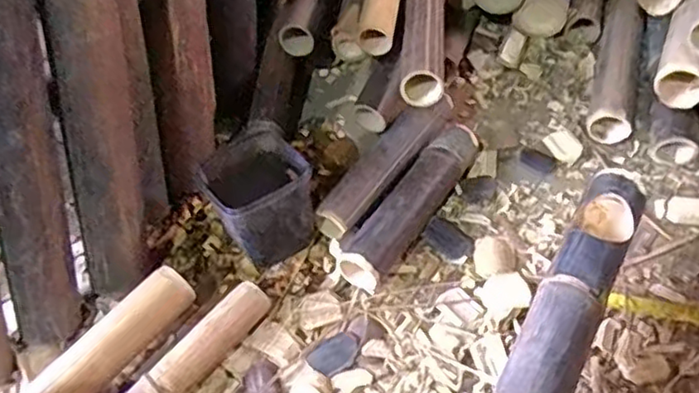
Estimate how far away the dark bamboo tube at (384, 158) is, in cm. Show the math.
Endpoints: (445, 95), (321, 232)
Actual size: about 24.9 cm
Apparent size = sqrt((445 - 321)^2 + (232 - 95)^2) = 185 px
Focal length: about 660 px
Distance = focal length * actual size / apparent size = 660 * 24.9 / 185 = 88.8 cm
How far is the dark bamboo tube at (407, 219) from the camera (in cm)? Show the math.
Endpoints: (466, 126), (347, 281)
Actual size: about 24.7 cm
Apparent size = sqrt((466 - 347)^2 + (281 - 126)^2) = 195 px
Distance = focal length * actual size / apparent size = 660 * 24.7 / 195 = 83.6 cm
